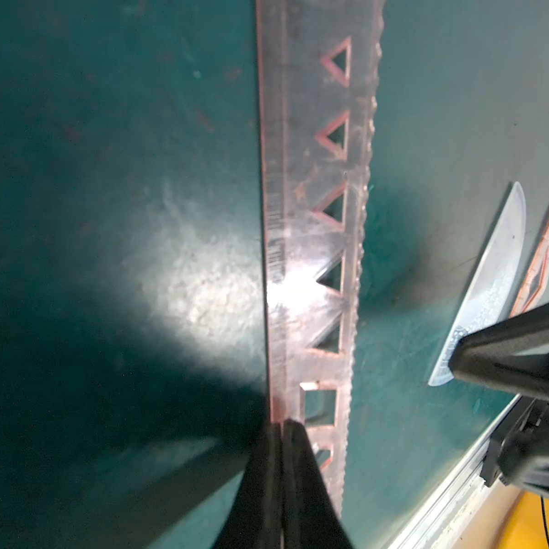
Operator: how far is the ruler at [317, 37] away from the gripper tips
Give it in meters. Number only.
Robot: 0.101
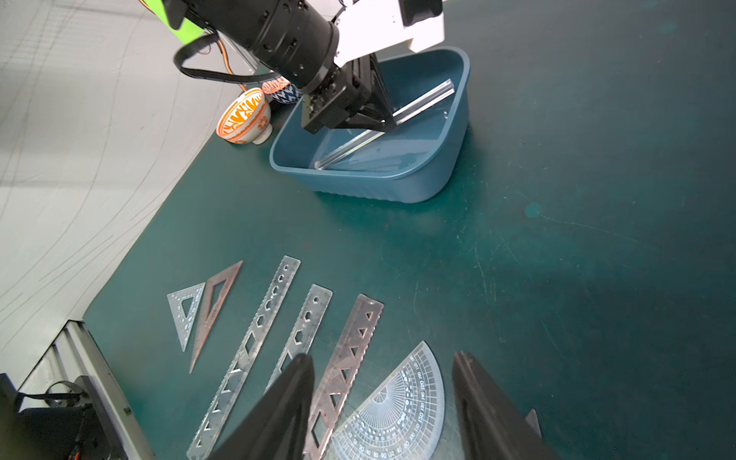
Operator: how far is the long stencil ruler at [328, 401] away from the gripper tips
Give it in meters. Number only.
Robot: 0.170
